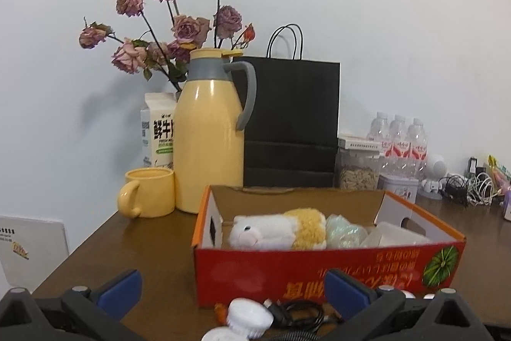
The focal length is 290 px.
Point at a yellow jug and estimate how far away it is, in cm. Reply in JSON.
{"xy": [210, 121], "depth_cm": 49.0}
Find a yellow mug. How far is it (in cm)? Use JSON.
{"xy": [146, 194], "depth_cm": 49.8}
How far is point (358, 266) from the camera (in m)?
0.261
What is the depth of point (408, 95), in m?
0.687
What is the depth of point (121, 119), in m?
0.745
